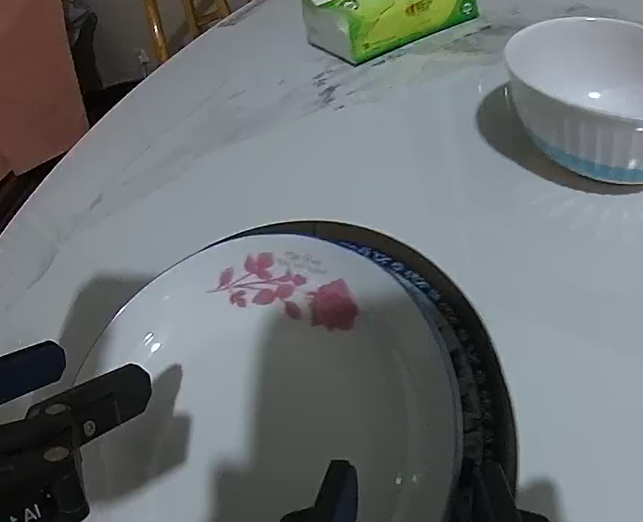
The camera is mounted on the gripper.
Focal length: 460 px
**Is the point at [528, 255] more remote from the camera than the point at [532, 418]?**
Yes

**Tell me if the point at [518, 265] is beyond 100 millimetres from the camera.**
Yes

**quick check: the point at [261, 298] or the point at [522, 5] closer to cam?**
point at [261, 298]

**I'd like to know the distance between the point at [261, 298] and the point at [518, 265]. Report lengths in mm.**
116

**What's the camera depth reading for the point at [149, 455] (mm)?**
184

